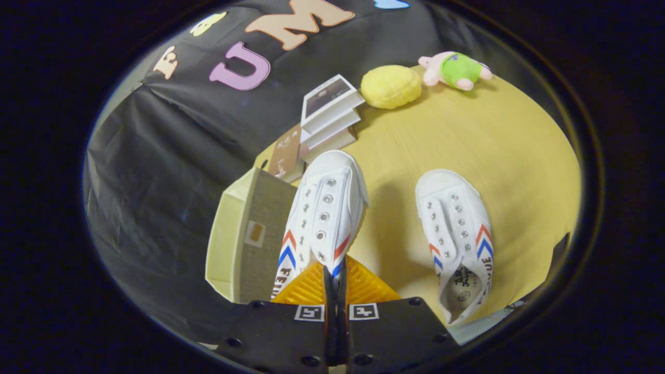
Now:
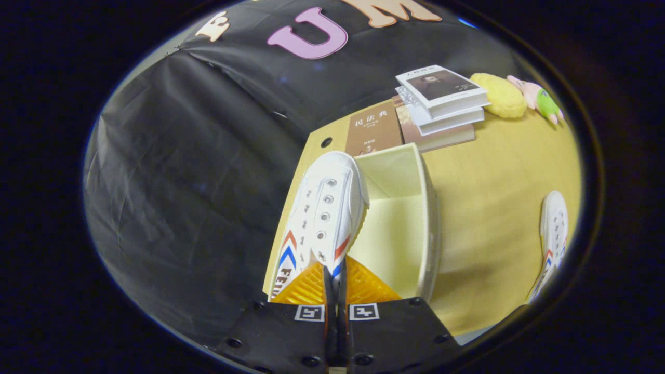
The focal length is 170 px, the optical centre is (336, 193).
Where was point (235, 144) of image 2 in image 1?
[197, 174]
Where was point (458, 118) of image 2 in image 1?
[334, 125]
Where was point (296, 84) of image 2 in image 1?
[238, 116]
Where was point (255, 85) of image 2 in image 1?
[207, 120]
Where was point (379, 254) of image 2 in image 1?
hidden
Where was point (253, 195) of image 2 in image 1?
hidden
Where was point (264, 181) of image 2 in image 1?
hidden
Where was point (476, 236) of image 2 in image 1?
hidden
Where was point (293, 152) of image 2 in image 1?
hidden
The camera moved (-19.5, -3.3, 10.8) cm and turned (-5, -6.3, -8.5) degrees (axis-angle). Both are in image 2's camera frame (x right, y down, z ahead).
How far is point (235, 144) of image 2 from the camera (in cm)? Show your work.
Same point in image 1: (197, 174)
Lens distortion: too large to triangulate
Depth by eye ≈ 68.0 cm
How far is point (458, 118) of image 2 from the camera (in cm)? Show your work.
Same point in image 1: (334, 125)
Lens distortion: too large to triangulate
Depth by eye ≈ 25.7 cm
